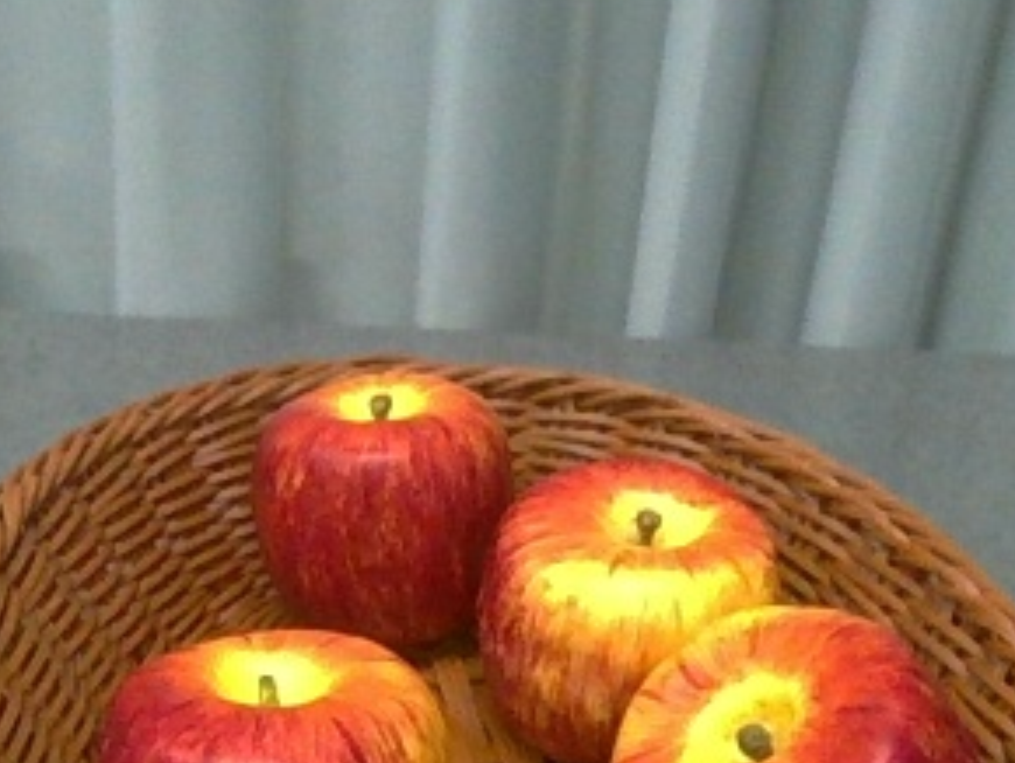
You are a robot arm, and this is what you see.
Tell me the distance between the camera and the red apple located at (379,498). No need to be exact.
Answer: 341 millimetres.
